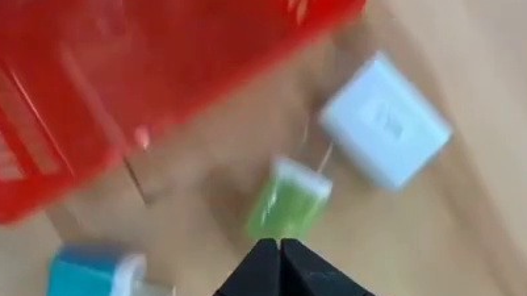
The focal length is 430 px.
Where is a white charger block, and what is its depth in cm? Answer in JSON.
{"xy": [381, 120], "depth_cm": 18.8}
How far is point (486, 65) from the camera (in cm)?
20.1
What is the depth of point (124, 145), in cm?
20.4
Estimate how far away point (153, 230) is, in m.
0.208
